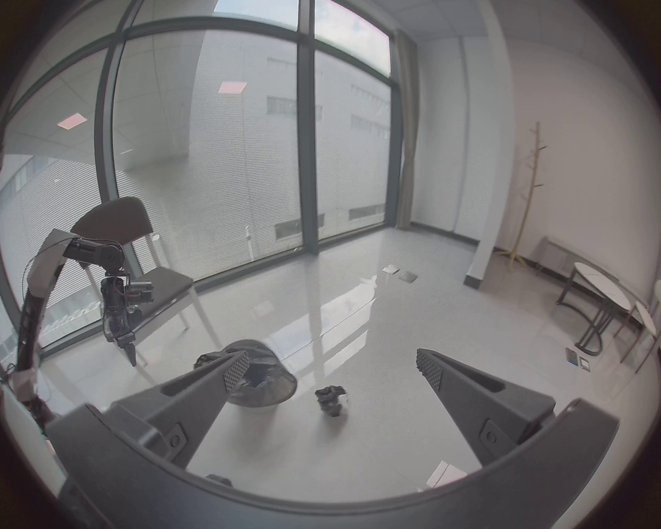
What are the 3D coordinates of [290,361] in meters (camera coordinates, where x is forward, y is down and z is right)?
(0.759, 0.451, -0.181)

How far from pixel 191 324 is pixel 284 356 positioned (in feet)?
2.192

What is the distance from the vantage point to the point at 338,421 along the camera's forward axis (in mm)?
524

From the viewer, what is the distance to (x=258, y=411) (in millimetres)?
536

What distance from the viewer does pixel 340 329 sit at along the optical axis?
3.065 ft

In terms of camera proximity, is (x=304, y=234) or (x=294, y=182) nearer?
(x=294, y=182)

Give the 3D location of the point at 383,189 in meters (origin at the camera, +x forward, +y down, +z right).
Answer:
(2.357, -1.056, 0.765)

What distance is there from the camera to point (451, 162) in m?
1.869

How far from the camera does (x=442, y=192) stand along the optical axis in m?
2.119

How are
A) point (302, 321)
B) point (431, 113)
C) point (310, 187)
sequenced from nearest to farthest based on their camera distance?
point (302, 321)
point (310, 187)
point (431, 113)

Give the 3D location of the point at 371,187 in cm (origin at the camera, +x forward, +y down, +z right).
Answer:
(217.0, -99.6, 53.9)

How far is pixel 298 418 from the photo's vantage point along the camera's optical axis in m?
0.529

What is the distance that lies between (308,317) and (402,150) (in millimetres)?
2415

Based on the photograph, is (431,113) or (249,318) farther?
(431,113)

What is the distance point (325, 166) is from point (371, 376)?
1.732 metres

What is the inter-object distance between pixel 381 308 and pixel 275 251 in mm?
1088

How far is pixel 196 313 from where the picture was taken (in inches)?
39.35

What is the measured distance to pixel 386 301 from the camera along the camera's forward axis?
1128 millimetres

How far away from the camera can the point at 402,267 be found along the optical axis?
5.009ft

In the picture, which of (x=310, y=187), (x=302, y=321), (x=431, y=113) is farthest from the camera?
(x=431, y=113)

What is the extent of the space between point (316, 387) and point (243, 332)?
51.1cm

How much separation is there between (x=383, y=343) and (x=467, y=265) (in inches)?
53.73
